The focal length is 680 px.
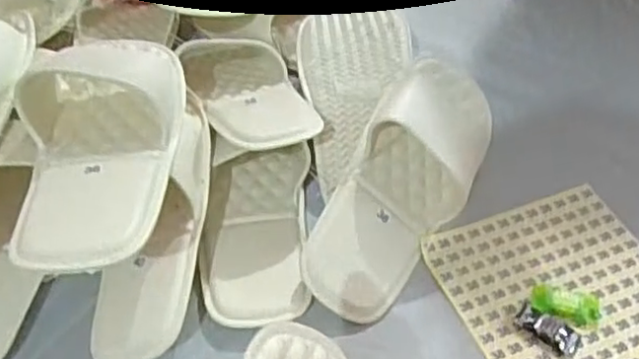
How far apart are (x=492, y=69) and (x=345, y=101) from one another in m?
0.192

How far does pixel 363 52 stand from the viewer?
61.0 cm

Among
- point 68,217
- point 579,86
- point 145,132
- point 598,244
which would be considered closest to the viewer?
point 68,217

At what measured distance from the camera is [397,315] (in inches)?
19.34

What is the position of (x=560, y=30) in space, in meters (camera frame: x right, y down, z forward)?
(0.262, -0.162, 0.737)

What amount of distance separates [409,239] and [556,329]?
12.3cm

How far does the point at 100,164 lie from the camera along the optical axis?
45.5cm

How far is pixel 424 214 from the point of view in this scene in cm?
53.7

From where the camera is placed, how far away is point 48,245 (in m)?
0.403

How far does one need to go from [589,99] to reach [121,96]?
1.445ft

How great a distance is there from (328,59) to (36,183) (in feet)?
0.896

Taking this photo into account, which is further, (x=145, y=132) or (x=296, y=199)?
(x=296, y=199)

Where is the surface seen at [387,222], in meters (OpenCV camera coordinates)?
(0.052, 0.033, 0.518)

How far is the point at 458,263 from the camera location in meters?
0.523

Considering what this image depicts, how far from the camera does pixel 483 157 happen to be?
0.575m

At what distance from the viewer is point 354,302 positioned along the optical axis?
482 mm

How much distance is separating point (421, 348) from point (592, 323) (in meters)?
0.127

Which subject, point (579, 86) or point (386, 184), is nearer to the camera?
point (386, 184)

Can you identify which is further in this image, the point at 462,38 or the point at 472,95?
the point at 462,38

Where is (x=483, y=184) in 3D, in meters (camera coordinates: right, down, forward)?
(0.140, 0.005, 0.577)

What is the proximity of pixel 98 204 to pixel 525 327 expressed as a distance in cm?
30.7

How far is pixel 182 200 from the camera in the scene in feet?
1.643

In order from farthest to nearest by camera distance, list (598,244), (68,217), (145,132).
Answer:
(598,244), (145,132), (68,217)
